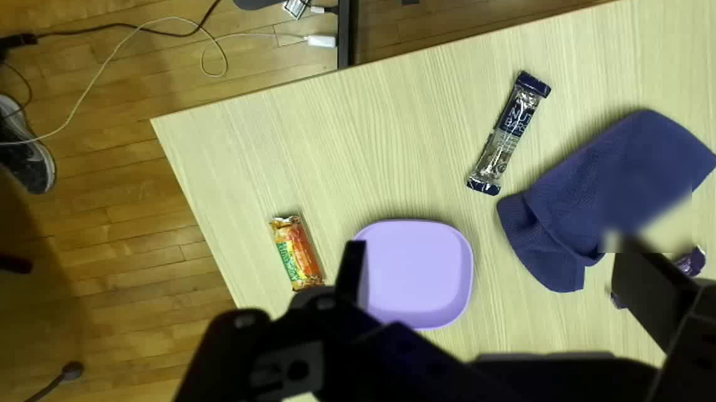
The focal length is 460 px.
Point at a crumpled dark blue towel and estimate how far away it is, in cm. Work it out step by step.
Pixel: (577, 196)
Edges: (521, 261), (680, 125)
Size in the image = √((680 - 521)² + (261 - 125)²) = 209 px
Physical size ≈ 27.5 cm
Depth = focal length × physical size / size in the image = 460 × 27.5 / 209 = 60.5 cm
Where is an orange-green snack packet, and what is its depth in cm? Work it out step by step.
Pixel: (296, 255)
Edges: (281, 257), (311, 245)
Size in the image = √((311 - 281)² + (257 - 245)²) = 32 px
Physical size ≈ 4.6 cm
Depth = focal length × physical size / size in the image = 460 × 4.6 / 32 = 66.1 cm
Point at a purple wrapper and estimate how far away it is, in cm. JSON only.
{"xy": [692, 262], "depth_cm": 66.4}
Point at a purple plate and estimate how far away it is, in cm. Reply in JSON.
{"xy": [414, 271], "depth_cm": 69.5}
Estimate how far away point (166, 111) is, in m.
1.317
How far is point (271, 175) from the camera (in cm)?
63.5
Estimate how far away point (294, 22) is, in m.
1.233
